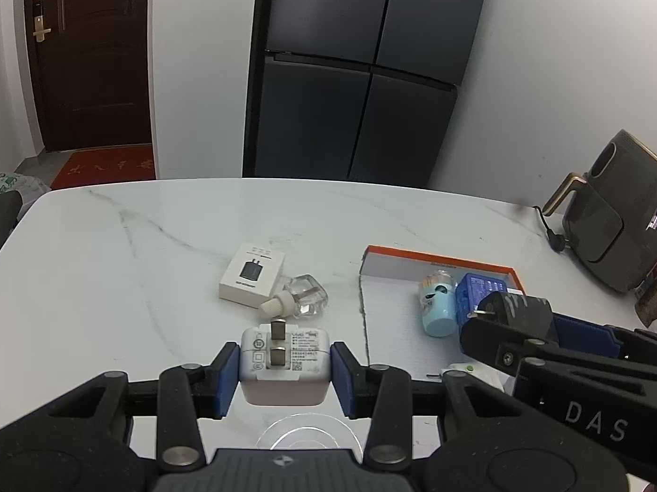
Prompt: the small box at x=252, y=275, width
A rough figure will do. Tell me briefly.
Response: Best guess: 0.06 metres.

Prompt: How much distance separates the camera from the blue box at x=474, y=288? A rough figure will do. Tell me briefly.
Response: 0.34 metres from the camera.

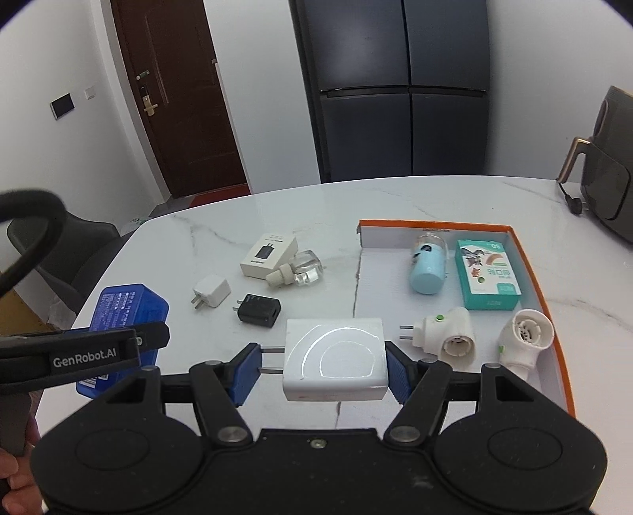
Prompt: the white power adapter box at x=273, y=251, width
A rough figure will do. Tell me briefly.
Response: Best guess: 0.08 metres.

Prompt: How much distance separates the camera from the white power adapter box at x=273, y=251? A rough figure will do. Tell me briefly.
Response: 0.42 metres from the camera.

